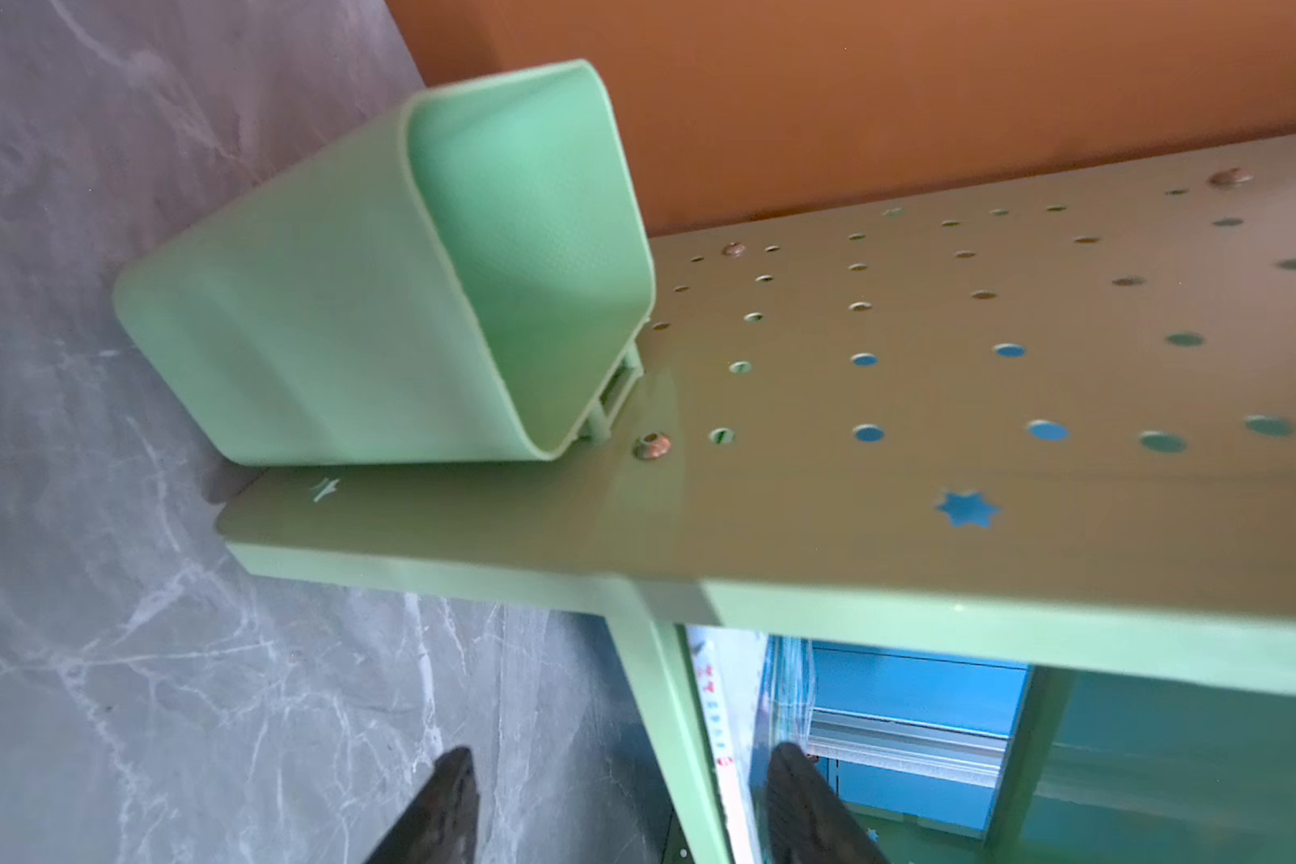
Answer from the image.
<question>As a diptych made by cutting this image in two, which panel shows the small green cup at (388, 282), left or right?</question>
<answer>Left.</answer>
<question>Cutting the print down the middle and keeping only the right piece, would you still have most of the small green cup at (388, 282)?</question>
<answer>No.</answer>
<question>If only the right half of the picture were kept, would the end panel at (963, 509) be cropped out?</question>
<answer>No.</answer>
<question>If the image is covered over from the bottom upward, is the end panel at (963, 509) hidden before the small green cup at (388, 282)?</question>
<answer>Yes.</answer>
